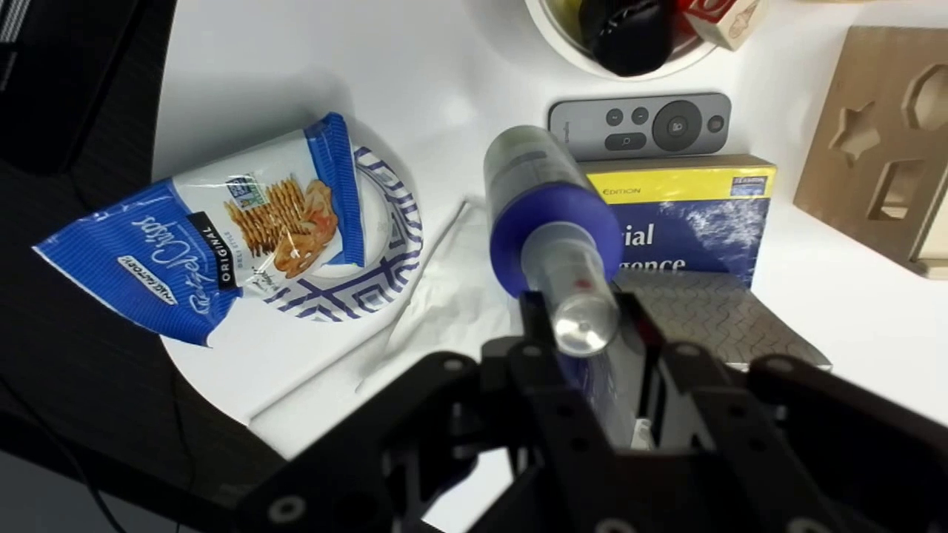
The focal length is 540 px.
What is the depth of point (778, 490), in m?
0.076
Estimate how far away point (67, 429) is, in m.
1.530
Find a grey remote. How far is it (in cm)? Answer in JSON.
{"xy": [592, 133], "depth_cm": 41.0}
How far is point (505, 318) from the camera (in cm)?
44.5
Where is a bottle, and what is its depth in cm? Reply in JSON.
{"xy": [552, 203], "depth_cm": 19.8}
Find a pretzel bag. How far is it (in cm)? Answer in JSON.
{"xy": [244, 229], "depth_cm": 37.1}
